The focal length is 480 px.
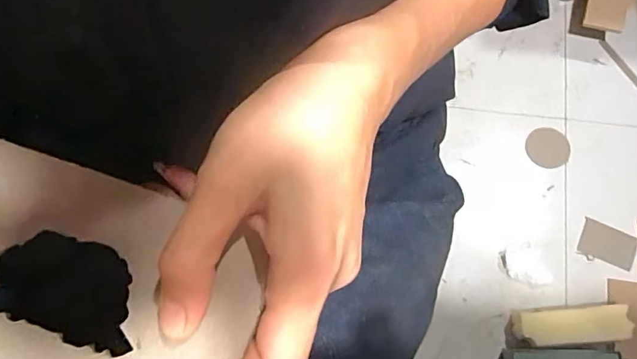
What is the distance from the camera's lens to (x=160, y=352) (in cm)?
18.3

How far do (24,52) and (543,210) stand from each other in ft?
3.028

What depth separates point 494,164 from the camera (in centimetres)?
98.5

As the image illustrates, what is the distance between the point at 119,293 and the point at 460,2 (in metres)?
0.220

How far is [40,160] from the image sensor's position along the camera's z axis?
219 millimetres

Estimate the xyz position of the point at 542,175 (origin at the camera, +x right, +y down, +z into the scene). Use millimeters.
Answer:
(474, -9, 968)

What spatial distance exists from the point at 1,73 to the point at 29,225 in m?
0.081

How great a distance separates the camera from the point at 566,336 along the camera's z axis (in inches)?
31.83

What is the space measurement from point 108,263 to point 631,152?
3.494 feet

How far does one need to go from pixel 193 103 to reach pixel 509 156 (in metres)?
0.860

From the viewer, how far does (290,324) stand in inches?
6.69

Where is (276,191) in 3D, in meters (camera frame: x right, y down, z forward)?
(-0.014, 0.004, 0.173)

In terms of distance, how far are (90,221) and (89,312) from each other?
0.117 ft

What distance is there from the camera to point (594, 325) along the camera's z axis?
80.7cm

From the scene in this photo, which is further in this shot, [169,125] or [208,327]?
[169,125]

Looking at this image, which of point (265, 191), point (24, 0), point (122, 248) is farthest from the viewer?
point (24, 0)

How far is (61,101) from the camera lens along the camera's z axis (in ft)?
0.843

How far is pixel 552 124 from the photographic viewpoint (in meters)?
1.001

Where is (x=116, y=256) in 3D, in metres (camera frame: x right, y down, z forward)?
(-0.078, 0.030, 0.200)

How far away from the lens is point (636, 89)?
99.2 cm

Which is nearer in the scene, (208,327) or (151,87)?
(208,327)

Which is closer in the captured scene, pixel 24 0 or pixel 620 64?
pixel 24 0

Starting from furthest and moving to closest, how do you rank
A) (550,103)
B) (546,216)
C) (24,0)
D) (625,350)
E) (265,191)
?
(550,103) → (546,216) → (625,350) → (24,0) → (265,191)
